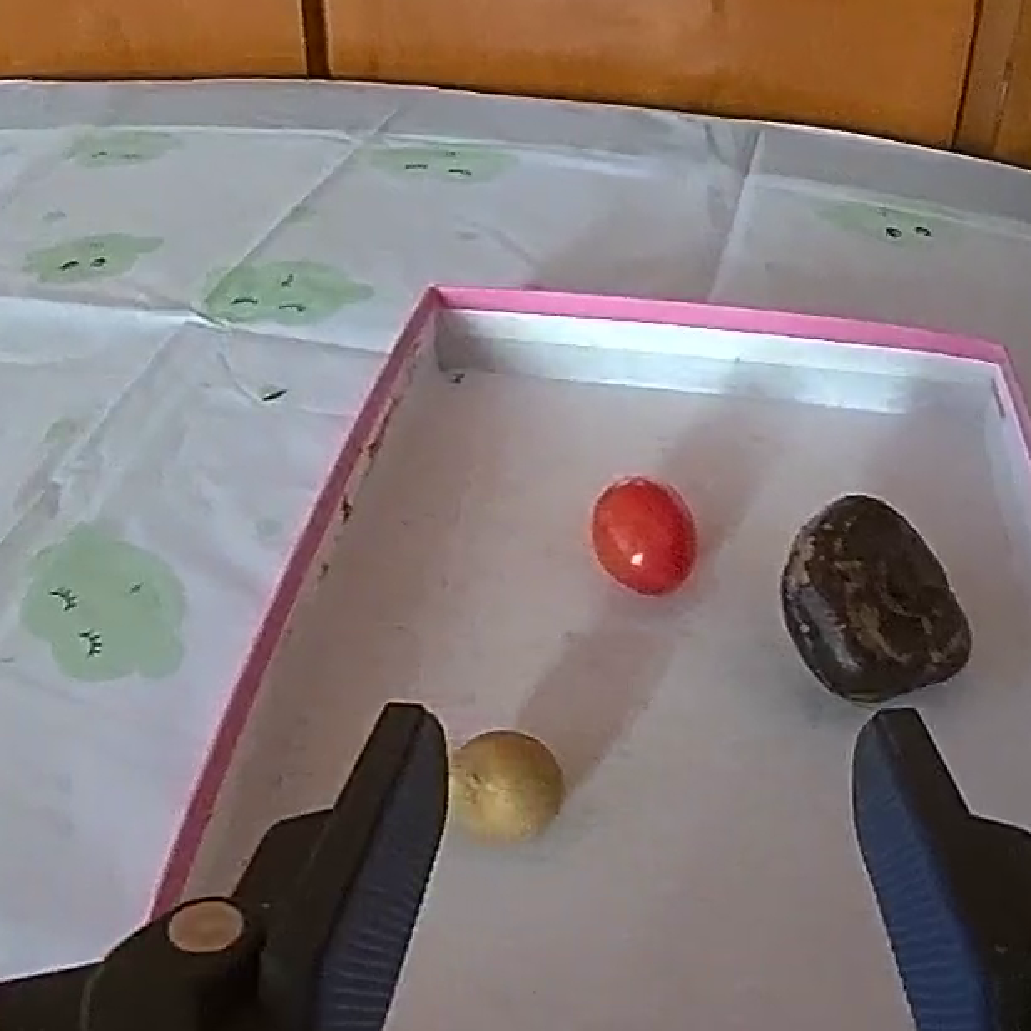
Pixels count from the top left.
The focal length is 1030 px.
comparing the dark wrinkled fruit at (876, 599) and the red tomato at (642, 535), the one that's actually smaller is the red tomato.
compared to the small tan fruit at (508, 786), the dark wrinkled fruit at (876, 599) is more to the right in this shot.
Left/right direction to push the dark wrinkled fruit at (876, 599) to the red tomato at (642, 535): left.
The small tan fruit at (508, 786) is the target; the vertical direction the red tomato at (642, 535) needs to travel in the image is down.
